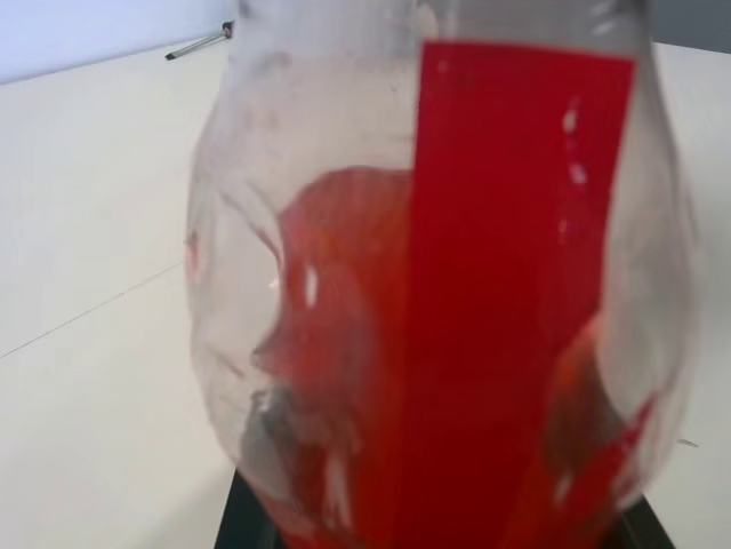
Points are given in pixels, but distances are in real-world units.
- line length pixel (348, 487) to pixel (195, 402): 12.4 centimeters
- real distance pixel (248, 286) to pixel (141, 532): 9.4 centimeters
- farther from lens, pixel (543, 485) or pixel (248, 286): pixel (248, 286)
